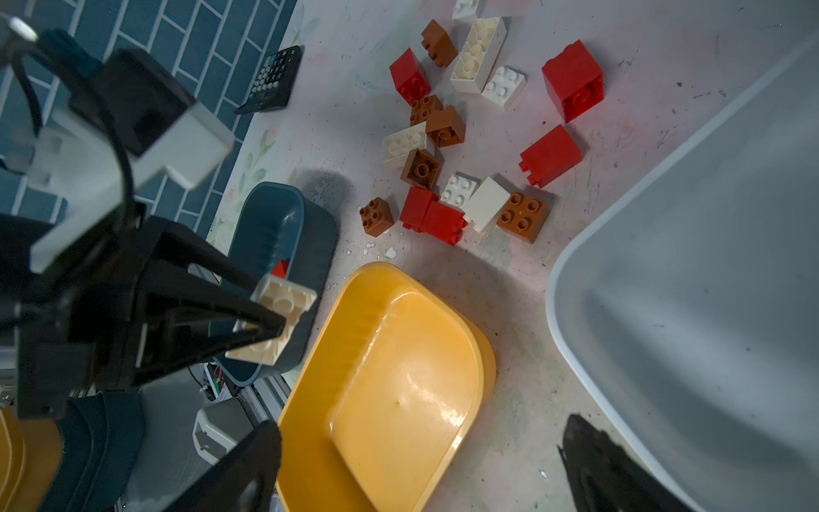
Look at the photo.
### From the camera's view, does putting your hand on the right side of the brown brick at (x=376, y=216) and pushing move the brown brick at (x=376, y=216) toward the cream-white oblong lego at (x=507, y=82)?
No.

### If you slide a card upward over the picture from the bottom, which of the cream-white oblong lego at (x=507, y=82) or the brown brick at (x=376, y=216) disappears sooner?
The brown brick.

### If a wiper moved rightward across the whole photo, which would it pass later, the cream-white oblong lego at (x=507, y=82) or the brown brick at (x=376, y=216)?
The cream-white oblong lego.

